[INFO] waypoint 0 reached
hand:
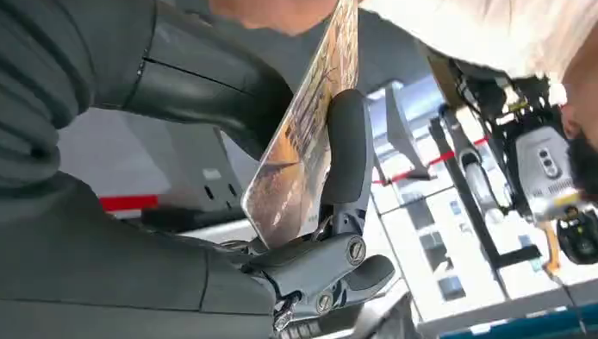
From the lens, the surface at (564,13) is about 0.6 meters away.
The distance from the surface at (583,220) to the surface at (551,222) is 0.2 meters.
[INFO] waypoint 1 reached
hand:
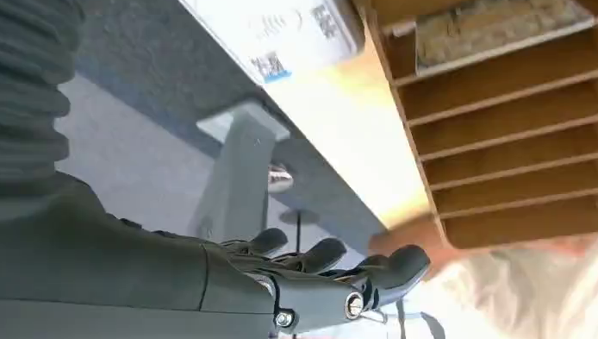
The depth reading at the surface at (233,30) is 0.2 meters.
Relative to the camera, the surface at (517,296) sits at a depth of 0.6 meters.
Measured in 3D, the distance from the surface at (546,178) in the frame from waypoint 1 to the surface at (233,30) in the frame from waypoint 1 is 0.2 meters.
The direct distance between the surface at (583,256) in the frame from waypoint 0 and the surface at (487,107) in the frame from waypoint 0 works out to 0.8 meters.
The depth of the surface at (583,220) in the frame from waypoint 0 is 1.7 meters.
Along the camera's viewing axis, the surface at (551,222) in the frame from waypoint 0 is 1.6 meters out.
